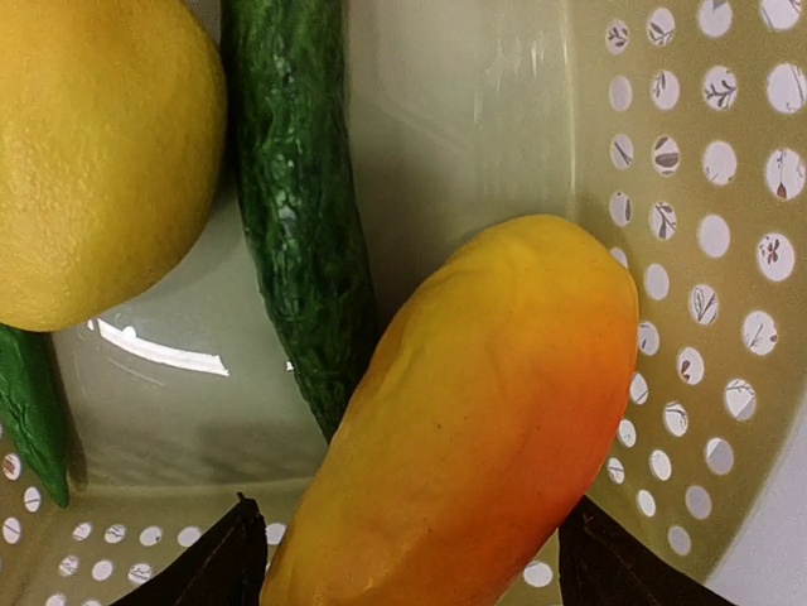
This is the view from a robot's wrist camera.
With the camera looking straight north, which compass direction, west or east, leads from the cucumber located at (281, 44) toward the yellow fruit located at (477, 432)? east
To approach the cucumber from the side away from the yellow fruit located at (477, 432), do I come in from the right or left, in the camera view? left
